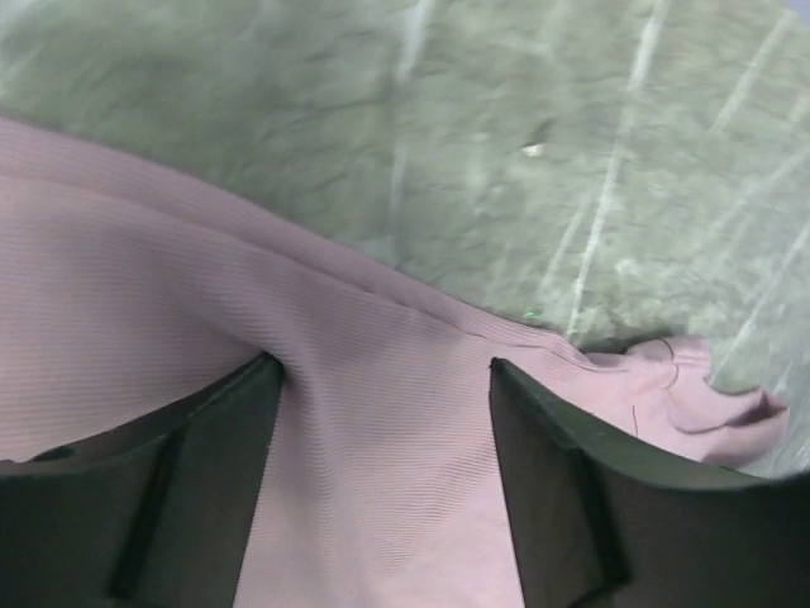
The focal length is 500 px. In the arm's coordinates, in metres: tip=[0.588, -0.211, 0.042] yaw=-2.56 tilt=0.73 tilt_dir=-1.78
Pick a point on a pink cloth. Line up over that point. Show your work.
Pink cloth: at (147, 281)
Where the gripper would land: (355, 341)
Gap right in the picture ≈ -0.057 m
Gap up in the picture ≈ 0.033 m
Picture right, in the arm's axes = (cos(yaw), sin(yaw)) = (cos(-2.56), sin(-2.56)) = (-0.836, -0.549)
Picture up, in the arm's axes = (-sin(yaw), cos(yaw)) = (0.549, -0.836)
Move = gap right · picture right + gap up · picture up = -0.057 · (-0.836, -0.549) + 0.033 · (0.549, -0.836) = (0.066, 0.004) m
Goal = tip + move = (0.588, -0.211) + (0.066, 0.004) = (0.654, -0.207) m
Length of the move = √(0.066² + 0.004²) = 0.066 m
Lined up already (within 0.02 m)? 0.066 ≥ 0.02, so no
